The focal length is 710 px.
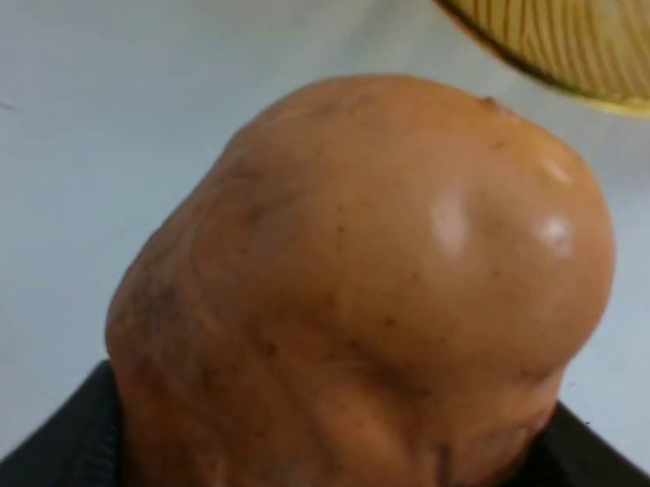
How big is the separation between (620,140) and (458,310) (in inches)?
4.36

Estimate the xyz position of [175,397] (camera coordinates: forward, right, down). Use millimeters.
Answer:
(88, -19, 19)

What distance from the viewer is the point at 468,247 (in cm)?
7.5

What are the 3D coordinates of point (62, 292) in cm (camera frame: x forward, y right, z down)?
(18.3, -6.9, 1.3)

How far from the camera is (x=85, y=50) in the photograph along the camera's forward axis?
0.151m

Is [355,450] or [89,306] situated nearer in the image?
[355,450]

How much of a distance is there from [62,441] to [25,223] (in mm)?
99

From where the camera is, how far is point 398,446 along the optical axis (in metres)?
0.080

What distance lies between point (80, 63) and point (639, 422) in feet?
0.585

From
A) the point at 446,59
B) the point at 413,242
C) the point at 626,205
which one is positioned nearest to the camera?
the point at 413,242

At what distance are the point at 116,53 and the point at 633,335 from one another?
0.149m

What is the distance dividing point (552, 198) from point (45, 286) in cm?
14.3

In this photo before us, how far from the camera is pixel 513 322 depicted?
76 millimetres

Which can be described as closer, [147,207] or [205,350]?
[205,350]

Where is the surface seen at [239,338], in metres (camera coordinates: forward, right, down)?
(0.082, -0.010, 0.011)

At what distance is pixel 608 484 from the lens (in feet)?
0.270

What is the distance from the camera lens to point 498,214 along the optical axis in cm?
7.6

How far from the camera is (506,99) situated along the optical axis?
16.0 centimetres

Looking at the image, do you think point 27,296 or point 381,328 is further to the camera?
point 27,296

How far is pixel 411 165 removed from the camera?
3.01 inches

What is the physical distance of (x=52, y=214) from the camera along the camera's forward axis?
0.562 feet

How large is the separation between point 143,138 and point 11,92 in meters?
0.030

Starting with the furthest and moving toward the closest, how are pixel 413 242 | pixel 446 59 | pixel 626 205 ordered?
pixel 626 205
pixel 446 59
pixel 413 242
